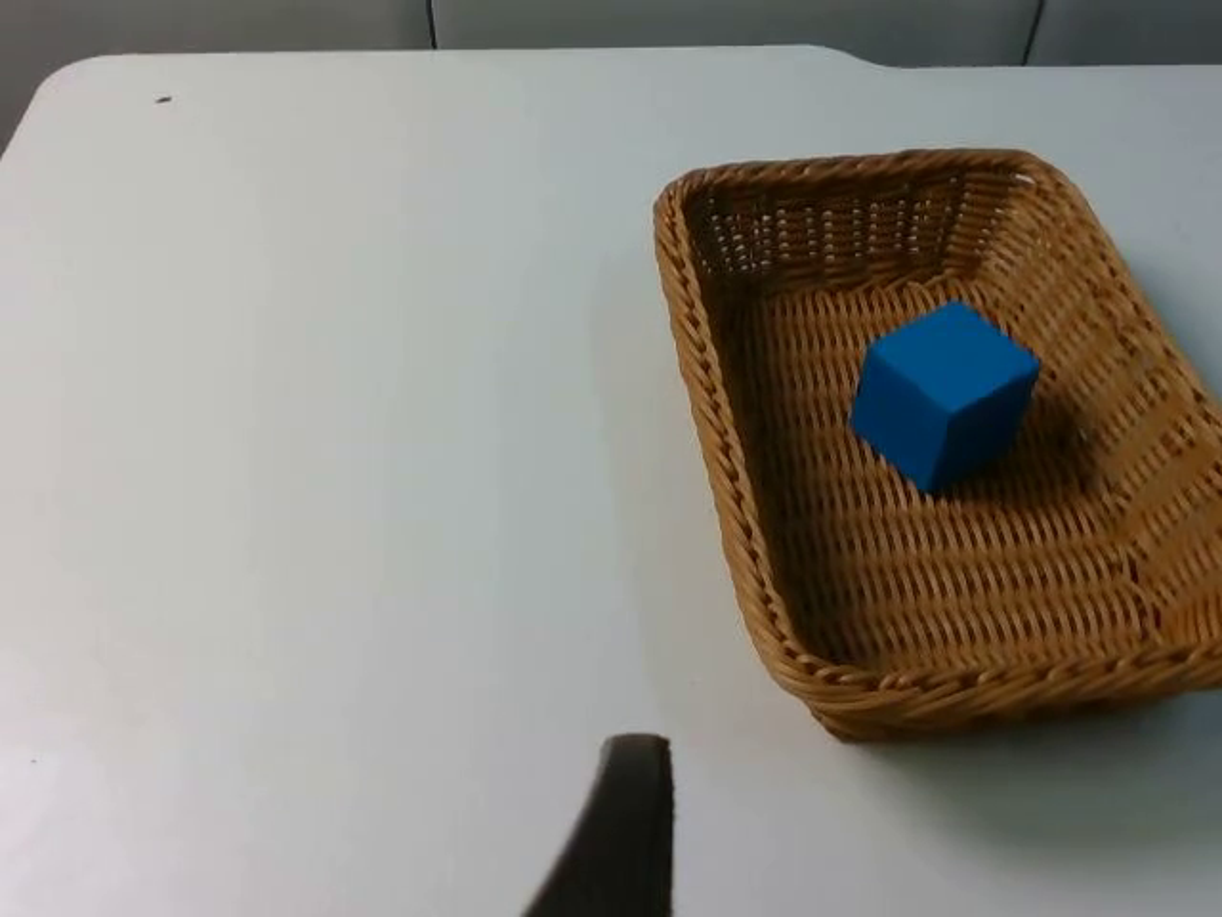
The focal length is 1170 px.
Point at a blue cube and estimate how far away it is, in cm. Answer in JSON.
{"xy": [944, 390], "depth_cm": 46.9}
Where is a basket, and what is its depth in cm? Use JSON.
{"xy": [1051, 587], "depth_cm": 47.3}
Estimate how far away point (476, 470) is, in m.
0.528
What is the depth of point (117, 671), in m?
0.461
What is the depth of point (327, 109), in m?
0.725
